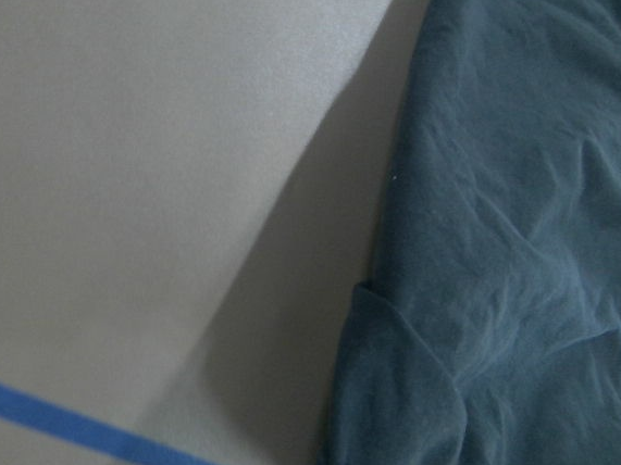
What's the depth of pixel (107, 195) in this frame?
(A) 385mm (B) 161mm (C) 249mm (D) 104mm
B
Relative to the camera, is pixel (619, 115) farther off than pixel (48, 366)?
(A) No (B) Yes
B
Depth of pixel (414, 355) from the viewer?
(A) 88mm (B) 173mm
B
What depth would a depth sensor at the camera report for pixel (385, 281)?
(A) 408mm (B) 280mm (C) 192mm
C
